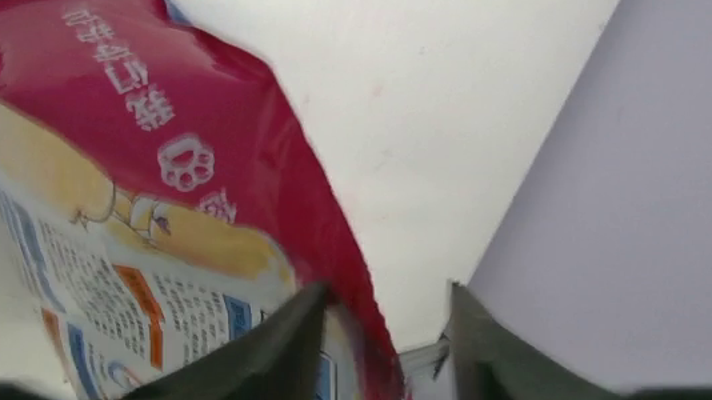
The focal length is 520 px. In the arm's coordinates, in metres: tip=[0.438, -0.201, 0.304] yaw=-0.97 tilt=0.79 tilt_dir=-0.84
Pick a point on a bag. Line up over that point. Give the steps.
Bag: at (168, 206)
Spot straight below the gripper: (43, 15)
Gap right in the image ≈ -0.028 m, after correcting for the viewing angle (in raw pixels, the point is right of the landing spot)
Gap up in the image ≈ 0.005 m, after correcting for the viewing angle (in raw pixels, the point is below the landing spot)
Image right, in the arm's axes = (cos(yaw), sin(yaw)) = (cos(-0.97), sin(-0.97)) = (0.565, -0.825)
Image up, in the arm's axes = (-sin(yaw), cos(yaw)) = (0.825, 0.565)
Move = gap right × image right + gap up × image up = -0.028 × (0.565, -0.825) + 0.005 × (0.825, 0.565) = (-0.012, 0.026) m
New position = tip + move = (0.438, -0.201) + (-0.012, 0.026) = (0.426, -0.175) m
Distance to move = √((-0.012)² + 0.026²) = 0.029 m
Lined up to begin with (within 0.02 m)? 0.029 ≥ 0.02, so no
